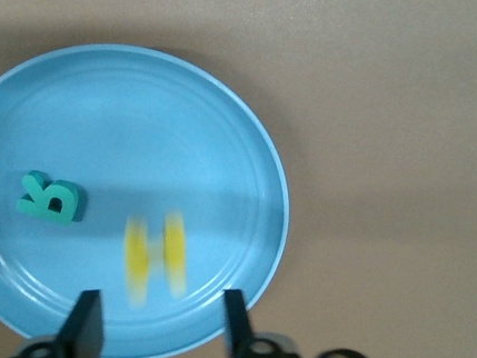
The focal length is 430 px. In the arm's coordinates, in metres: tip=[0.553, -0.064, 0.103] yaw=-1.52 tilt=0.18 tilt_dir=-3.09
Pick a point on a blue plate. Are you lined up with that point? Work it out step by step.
Blue plate: at (199, 118)
Going straight down, the gripper lands at: (170, 202)
Gap right in the picture ≈ 0.018 m
Gap up in the picture ≈ 0.052 m
Picture right, in the arm's axes = (cos(yaw), sin(yaw)) = (cos(-1.52), sin(-1.52)) = (0.051, -0.999)
Picture up, in the arm's axes = (-sin(yaw), cos(yaw)) = (0.999, 0.051)
Move = gap right · picture right + gap up · picture up = 0.018 · (0.051, -0.999) + 0.052 · (0.999, 0.051) = (0.053, -0.015) m
Goal = tip + move = (0.553, -0.064) + (0.053, -0.015) = (0.606, -0.079) m
Length of the move = √(0.053² + (-0.015)²) = 0.055 m
Lined up (within 0.02 m)? 0.055 ≥ 0.02, so no
